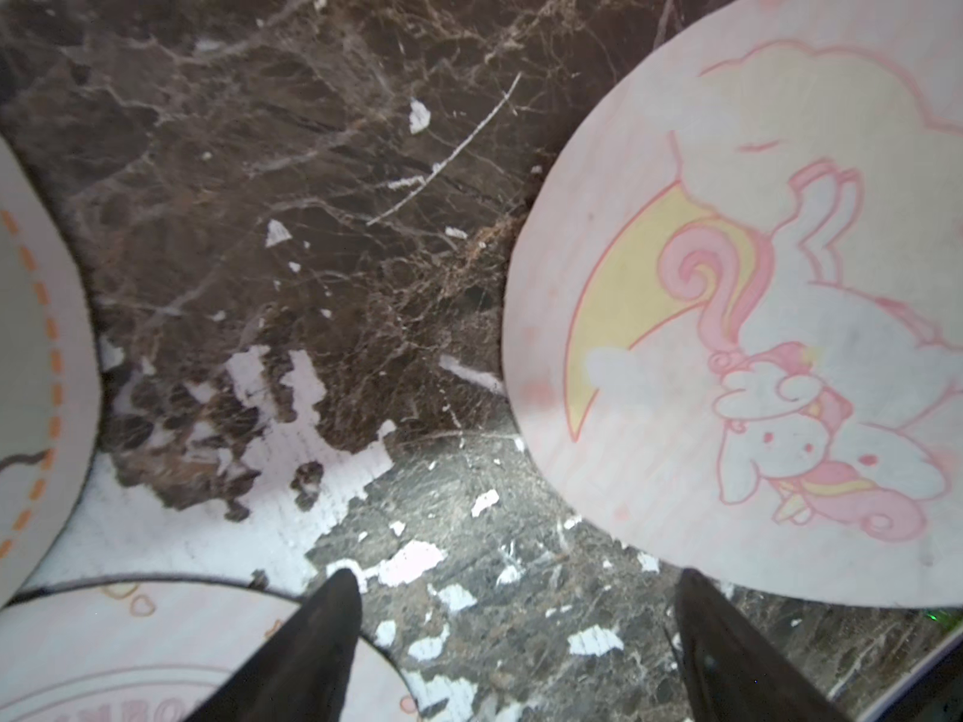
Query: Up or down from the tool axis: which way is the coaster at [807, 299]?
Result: Shift up.
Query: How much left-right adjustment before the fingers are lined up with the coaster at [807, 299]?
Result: Looks like 3.2 in to the right.
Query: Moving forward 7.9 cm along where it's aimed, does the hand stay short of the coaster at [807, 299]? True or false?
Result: False.
